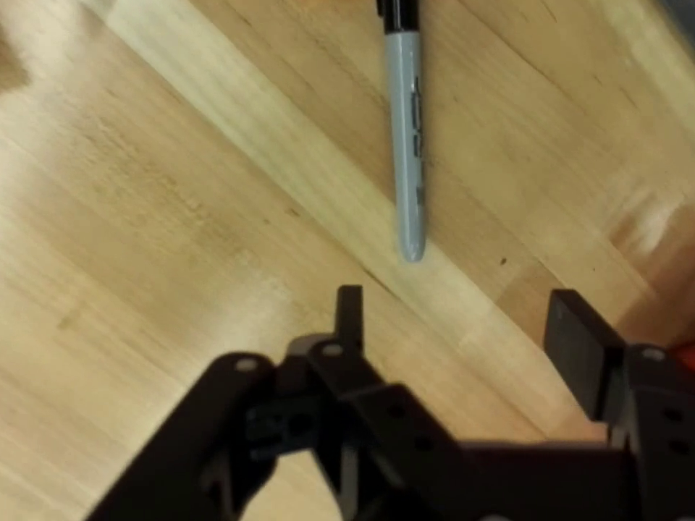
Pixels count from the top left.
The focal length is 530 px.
(1) Let me know the depth of the spot at pixel (576, 157).
Options: 216 mm | 129 mm | 77 mm
Solution: 216 mm
(2) If I drew a straight line from the spot at pixel (576, 157) to the spot at pixel (449, 245), how long would it be?
Options: 20 mm | 36 mm | 63 mm
Solution: 63 mm
(3) Verify: the spot at pixel (693, 24) has smaller depth from the camera than the spot at pixel (534, 351).
Options: Yes | No
Solution: Yes
(4) How far is the spot at pixel (334, 64) located from the spot at pixel (224, 399)?
Options: 144 mm | 267 mm | 78 mm
Solution: 144 mm
(5) Could you check which is nearer to the camera, the spot at pixel (449, 245) or the spot at pixel (224, 399)?
Options: the spot at pixel (449, 245) | the spot at pixel (224, 399)
Solution: the spot at pixel (224, 399)
(6) Taking depth into account, what's the distance between the spot at pixel (693, 24) and the spot at pixel (534, 351)?
Options: 146 mm | 1538 mm | 320 mm | 701 mm
Solution: 146 mm
(7) In this picture, how far from the camera is the spot at pixel (334, 64)?
Options: 302 mm | 449 mm | 668 mm | 203 mm
Solution: 203 mm
